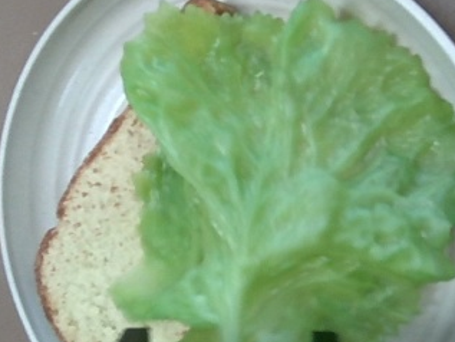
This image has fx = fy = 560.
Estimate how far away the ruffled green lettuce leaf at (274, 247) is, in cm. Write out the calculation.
Physical size ~ 9.8 cm
Opposite edges: (142, 247), (454, 247)
Size in pixels = 454 - 142 = 312 px
Distance = focal length * physical size / size in pixels = 560 * 9.8 / 312 = 17.6 cm
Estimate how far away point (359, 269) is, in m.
0.162
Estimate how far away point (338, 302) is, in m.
0.164
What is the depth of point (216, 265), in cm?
16.6
